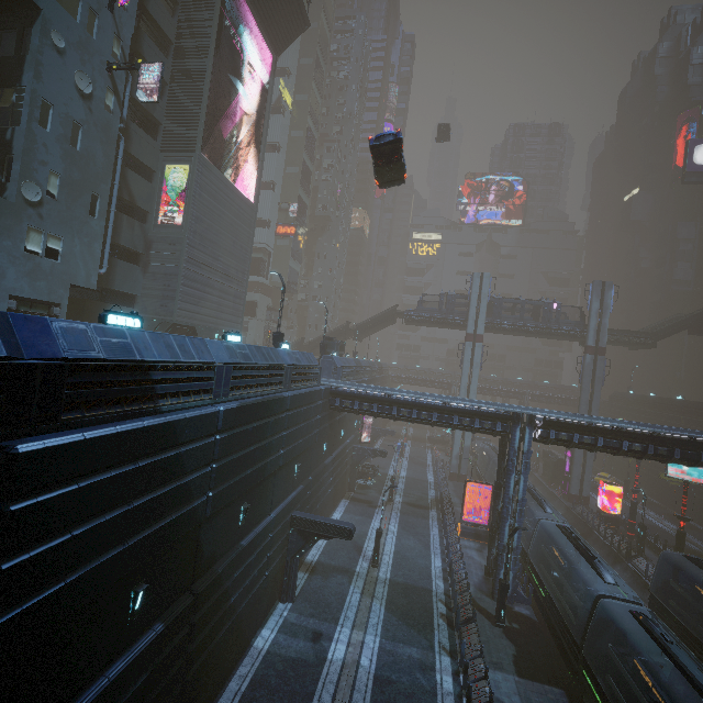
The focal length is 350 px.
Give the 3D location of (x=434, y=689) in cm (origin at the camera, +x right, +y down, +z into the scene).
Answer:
(367, 1493, 1554)

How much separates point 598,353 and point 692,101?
6694 centimetres

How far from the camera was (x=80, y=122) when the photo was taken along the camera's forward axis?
18.4m

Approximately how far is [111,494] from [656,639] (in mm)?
18961

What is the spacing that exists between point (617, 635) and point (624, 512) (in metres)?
35.1

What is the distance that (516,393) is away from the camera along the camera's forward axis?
69.1 m

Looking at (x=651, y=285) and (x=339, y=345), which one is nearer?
(x=339, y=345)

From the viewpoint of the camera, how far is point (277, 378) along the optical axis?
1673cm

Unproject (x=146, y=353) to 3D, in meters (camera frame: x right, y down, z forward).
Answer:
(-5.21, 0.04, 8.95)

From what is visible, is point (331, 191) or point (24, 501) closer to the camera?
point (24, 501)

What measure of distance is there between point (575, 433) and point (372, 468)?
23.0 metres

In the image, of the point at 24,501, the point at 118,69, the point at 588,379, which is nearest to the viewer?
the point at 24,501

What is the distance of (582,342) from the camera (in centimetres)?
4581

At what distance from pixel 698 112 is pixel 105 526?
112 m

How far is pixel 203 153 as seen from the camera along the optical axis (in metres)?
57.1

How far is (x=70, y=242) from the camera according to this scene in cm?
1859

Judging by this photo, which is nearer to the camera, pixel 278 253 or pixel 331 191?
pixel 278 253

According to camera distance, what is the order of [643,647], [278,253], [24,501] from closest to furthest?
[24,501], [643,647], [278,253]

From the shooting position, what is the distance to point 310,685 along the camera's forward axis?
49.1 feet

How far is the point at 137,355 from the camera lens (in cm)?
862

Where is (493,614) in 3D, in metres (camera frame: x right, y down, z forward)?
(8.45, 15.64, 20.89)

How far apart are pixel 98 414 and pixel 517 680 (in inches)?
840

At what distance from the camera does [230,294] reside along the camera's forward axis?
3117 centimetres
